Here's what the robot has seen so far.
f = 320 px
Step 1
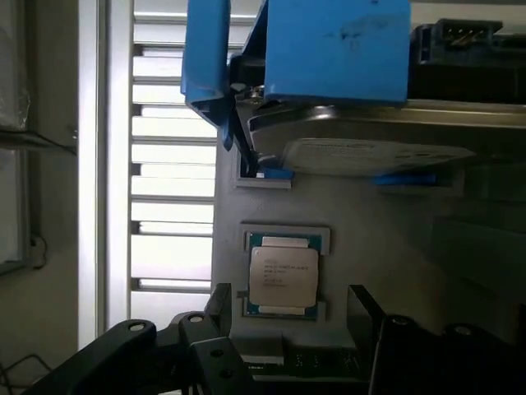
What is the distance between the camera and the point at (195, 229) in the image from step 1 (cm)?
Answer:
22.3
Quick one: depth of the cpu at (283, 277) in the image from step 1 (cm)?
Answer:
20.0
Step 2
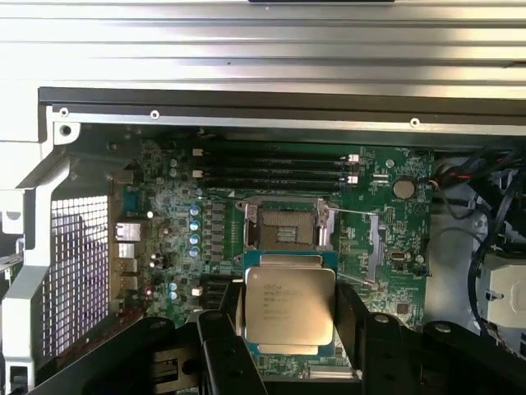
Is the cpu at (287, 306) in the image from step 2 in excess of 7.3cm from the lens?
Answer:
Yep.
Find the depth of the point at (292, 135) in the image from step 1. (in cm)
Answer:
8.5
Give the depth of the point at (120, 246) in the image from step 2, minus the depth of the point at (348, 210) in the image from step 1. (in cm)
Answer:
9.6
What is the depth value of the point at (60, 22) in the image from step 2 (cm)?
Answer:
17.0
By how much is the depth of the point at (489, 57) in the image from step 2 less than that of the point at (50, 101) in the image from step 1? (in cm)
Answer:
85.2
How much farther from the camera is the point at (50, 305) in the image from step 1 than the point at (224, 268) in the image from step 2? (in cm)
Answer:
74.4
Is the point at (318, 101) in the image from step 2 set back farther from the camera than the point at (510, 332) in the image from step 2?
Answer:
Nope.
